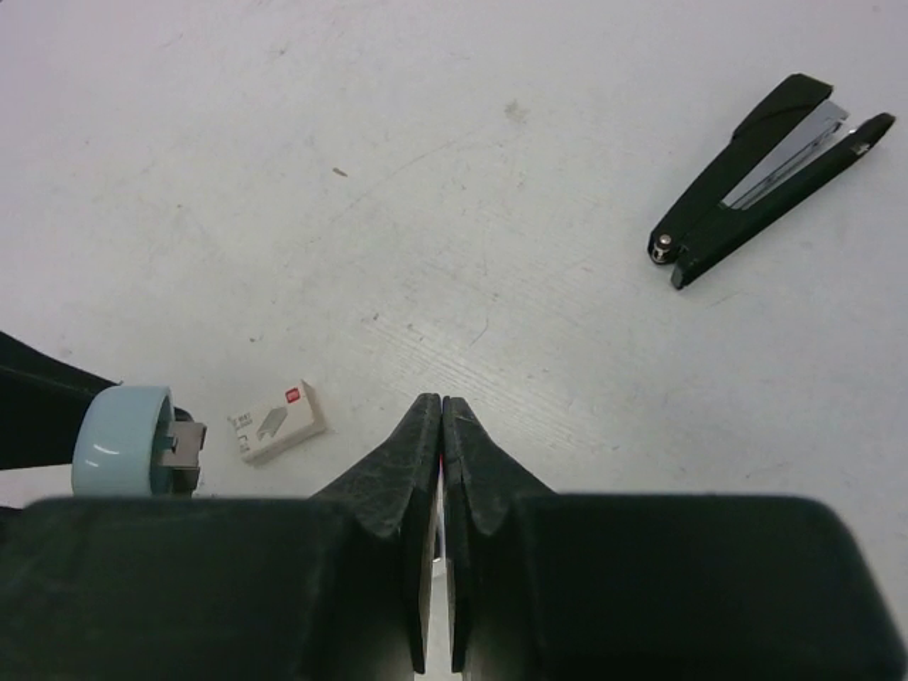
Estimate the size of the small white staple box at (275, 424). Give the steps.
Real span ≈ 5.3 cm
Edges: (238, 445), (317, 402)
Apparent span = √((317 - 238)² + (445 - 402)²) = 90 px
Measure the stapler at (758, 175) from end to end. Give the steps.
Real span ≈ 13.8 cm
Edges: (658, 263), (837, 106)
Apparent span = √((837 - 658)² + (263 - 106)²) = 238 px
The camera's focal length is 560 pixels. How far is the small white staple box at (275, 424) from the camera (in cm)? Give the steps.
Distance = focal length · real span / apparent span = 560 · 5.3 / 90 = 33.0 cm
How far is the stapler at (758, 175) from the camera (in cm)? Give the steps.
Distance = focal length · real span / apparent span = 560 · 13.8 / 238 = 32.5 cm
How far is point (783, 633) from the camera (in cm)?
2.9
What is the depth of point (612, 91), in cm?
37.7
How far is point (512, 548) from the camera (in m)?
0.042
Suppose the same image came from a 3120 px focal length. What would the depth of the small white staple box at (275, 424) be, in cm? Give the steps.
Distance = focal length · real span / apparent span = 3120 · 5.3 / 90 = 183.7 cm
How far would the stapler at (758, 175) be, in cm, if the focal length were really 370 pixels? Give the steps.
Distance = focal length · real span / apparent span = 370 · 13.8 / 238 = 21.5 cm
